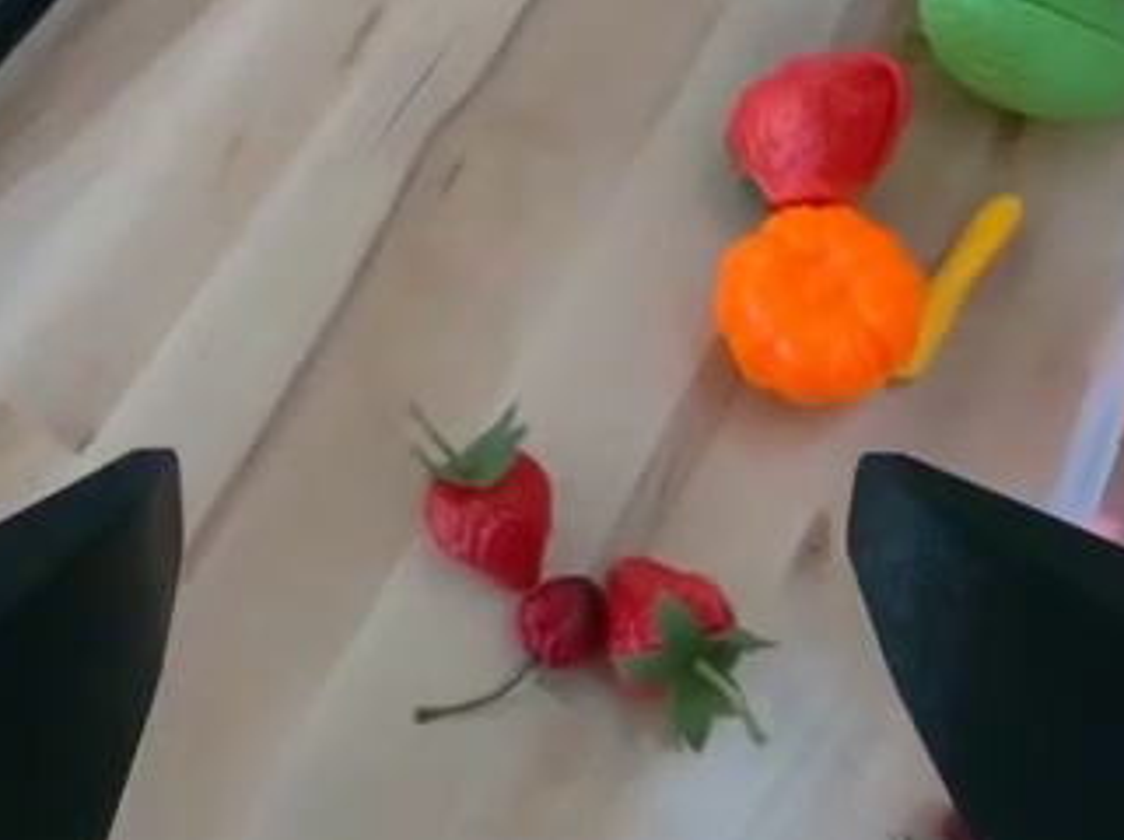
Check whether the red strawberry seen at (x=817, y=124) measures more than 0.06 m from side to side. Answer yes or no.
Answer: no
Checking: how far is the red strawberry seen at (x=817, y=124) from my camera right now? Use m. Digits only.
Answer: 0.30
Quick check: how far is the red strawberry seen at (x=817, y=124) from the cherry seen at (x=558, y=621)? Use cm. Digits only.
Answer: 15
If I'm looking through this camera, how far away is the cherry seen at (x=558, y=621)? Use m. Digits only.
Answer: 0.27
